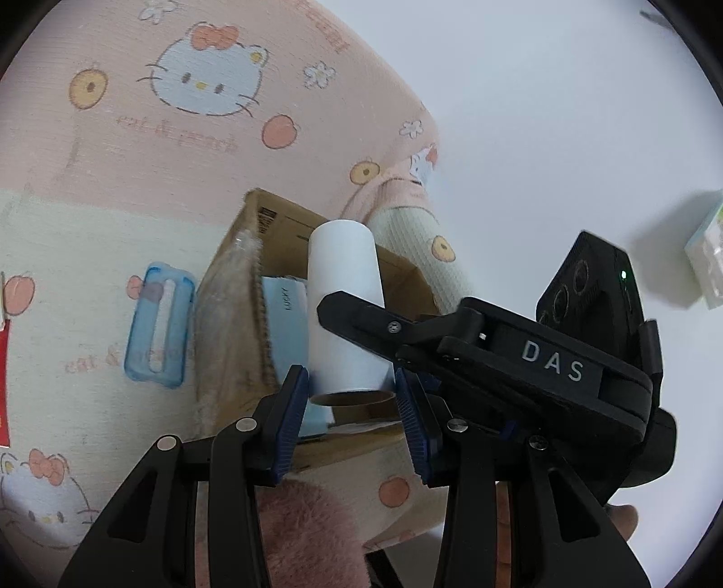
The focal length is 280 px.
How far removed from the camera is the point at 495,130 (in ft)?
1.723

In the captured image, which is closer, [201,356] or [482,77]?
[201,356]

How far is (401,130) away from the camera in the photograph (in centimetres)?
53.3

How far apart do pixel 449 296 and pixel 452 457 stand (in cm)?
40.6

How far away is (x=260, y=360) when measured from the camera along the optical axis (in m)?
0.167

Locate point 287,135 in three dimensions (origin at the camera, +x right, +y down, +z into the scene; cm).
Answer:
(-12.7, -29.5, 42.2)

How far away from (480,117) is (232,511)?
0.768 metres

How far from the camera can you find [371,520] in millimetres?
333

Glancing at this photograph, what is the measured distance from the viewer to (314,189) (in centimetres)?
53.9

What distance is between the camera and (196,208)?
0.400 meters

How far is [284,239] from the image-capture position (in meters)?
0.317

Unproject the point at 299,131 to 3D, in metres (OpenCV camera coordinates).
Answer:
(-0.107, -0.306, 0.429)

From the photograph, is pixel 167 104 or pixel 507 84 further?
pixel 507 84

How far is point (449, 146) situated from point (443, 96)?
133mm

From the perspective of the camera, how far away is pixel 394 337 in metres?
0.109

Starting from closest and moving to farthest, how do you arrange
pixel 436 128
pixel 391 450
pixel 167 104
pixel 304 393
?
pixel 304 393 → pixel 167 104 → pixel 391 450 → pixel 436 128

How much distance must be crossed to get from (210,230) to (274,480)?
17.93 inches

